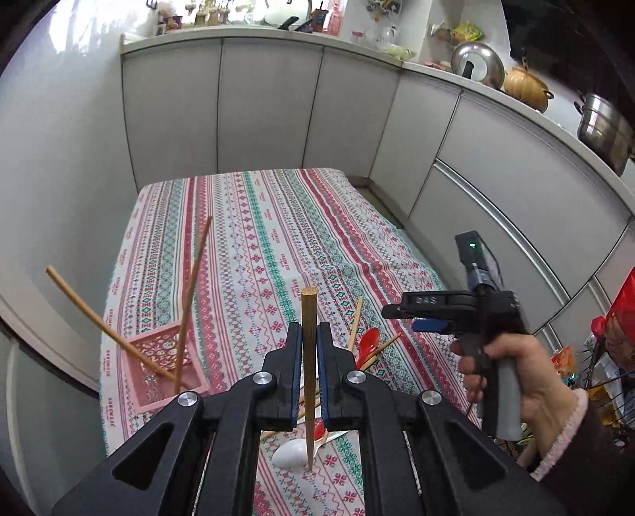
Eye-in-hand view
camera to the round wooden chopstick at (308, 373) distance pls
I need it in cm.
Estimated at 12.7 centimetres.
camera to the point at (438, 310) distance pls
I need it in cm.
Estimated at 20.9 centimetres.
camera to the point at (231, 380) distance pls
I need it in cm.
Estimated at 27.6 centimetres.
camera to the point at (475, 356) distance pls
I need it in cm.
Estimated at 18.5 centimetres.
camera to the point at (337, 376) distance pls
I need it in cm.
Estimated at 8.3 centimetres.
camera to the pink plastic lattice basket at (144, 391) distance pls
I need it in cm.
Estimated at 17.5 centimetres.
